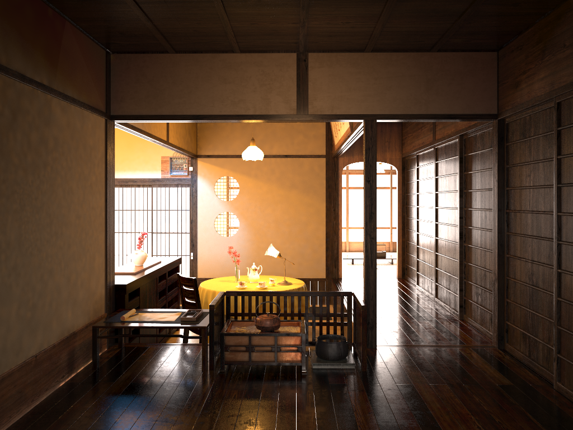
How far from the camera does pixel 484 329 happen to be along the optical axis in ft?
15.6

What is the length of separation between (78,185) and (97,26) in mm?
1207

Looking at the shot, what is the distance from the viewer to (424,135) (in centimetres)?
682

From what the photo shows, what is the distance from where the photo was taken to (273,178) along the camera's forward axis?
27.1 feet

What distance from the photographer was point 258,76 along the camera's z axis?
4380mm

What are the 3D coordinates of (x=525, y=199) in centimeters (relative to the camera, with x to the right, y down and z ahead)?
(191, -1, 397)

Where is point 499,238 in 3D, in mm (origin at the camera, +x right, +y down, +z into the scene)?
(1860, 333, 4333)

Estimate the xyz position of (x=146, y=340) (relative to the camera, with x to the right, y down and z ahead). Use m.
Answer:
(-1.46, 1.45, 5.17)

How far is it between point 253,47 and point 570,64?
7.88 ft

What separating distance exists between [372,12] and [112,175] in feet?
8.57

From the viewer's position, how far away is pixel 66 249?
141 inches

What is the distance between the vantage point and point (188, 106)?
173 inches

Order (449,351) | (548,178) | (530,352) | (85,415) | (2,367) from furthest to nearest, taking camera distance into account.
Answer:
(449,351)
(530,352)
(548,178)
(85,415)
(2,367)

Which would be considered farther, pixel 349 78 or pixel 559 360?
pixel 349 78

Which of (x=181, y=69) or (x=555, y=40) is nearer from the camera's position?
(x=555, y=40)

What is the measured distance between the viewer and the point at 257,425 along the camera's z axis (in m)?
2.85

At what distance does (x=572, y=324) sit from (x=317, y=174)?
17.6 feet

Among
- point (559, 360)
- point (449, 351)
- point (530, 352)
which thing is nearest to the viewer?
point (559, 360)

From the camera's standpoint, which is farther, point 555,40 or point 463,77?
point 463,77

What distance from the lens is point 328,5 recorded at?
3.34 meters

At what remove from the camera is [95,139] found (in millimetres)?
4099

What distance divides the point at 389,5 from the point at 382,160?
5056 mm

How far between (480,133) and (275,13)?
2.56m
